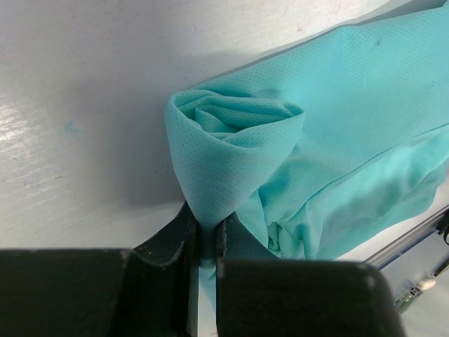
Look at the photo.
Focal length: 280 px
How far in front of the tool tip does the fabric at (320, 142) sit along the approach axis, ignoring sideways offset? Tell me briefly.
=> 0.037 meters forward.
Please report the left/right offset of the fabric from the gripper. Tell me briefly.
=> Just about 0.063 meters right.
